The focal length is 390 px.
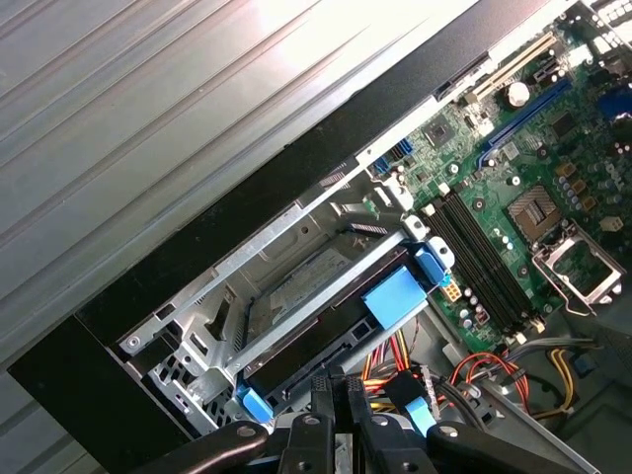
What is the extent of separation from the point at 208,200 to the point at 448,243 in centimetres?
20.5

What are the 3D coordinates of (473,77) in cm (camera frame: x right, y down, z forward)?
(7.0, -7.3, 17.2)

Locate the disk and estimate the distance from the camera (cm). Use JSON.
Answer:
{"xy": [338, 321], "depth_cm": 18.9}

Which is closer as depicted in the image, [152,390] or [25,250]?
[152,390]

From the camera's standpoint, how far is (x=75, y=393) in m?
0.155

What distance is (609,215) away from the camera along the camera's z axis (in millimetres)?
352

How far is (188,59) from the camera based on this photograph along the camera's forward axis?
31.3cm

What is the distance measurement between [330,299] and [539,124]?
27.4 centimetres

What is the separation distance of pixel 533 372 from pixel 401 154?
0.802 ft

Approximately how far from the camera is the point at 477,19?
0.163 m

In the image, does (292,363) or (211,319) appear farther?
(211,319)

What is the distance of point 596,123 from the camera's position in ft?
1.130

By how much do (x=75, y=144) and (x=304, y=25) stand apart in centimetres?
20.9

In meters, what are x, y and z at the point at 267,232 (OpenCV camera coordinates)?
(-0.021, -0.004, 0.166)

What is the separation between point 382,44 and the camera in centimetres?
33.2

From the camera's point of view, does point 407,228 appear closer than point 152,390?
No

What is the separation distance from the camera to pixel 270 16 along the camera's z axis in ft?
1.044

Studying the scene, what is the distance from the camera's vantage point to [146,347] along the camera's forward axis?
0.535ft
